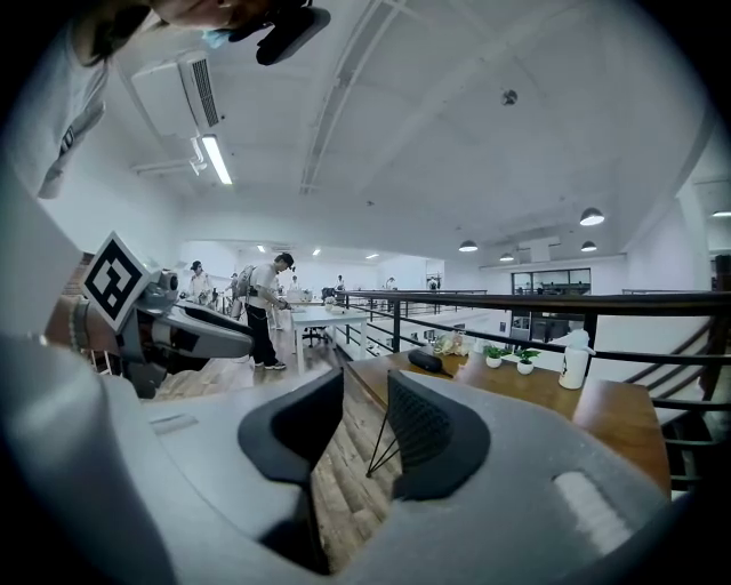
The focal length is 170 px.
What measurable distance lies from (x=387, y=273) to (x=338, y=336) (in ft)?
9.853

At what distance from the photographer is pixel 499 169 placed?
2452mm

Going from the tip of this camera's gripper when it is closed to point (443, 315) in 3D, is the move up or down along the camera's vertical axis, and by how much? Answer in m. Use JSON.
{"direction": "down", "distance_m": 0.842}

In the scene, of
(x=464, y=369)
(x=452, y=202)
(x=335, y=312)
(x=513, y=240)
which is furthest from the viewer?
(x=513, y=240)

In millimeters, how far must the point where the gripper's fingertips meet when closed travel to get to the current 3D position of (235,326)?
174

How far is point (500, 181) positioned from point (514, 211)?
1.389m

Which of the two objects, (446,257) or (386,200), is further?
(446,257)

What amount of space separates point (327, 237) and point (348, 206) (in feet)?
3.081

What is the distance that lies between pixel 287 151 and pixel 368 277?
395.2cm

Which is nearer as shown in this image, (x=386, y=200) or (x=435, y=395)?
(x=435, y=395)

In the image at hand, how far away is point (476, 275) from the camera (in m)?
5.443

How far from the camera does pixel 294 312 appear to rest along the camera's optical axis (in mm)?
2089

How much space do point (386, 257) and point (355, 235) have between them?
1634 mm

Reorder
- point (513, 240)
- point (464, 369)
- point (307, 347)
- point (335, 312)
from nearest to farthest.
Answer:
point (464, 369) < point (335, 312) < point (307, 347) < point (513, 240)

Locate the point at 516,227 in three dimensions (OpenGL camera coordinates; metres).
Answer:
(4.532, 1.822, -4.120)

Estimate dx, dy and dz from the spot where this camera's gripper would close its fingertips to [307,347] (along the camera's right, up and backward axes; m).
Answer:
(-1.049, -1.019, -2.832)

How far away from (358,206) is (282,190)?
6.092 feet

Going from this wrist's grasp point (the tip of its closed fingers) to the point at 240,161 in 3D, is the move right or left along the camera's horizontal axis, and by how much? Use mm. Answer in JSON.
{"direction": "left", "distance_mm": 2380}

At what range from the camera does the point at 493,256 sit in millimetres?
5288

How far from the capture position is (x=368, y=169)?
309.2 cm

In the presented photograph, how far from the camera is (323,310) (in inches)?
90.45

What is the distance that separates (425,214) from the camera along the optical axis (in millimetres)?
4491

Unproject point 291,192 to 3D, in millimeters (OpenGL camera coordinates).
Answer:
(-1763, 2259, -3610)

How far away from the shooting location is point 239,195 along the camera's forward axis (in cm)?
324.3

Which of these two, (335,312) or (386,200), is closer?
(335,312)

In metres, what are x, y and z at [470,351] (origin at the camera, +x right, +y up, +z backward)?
(0.519, -0.318, -0.770)

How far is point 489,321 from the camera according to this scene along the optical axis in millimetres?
5918
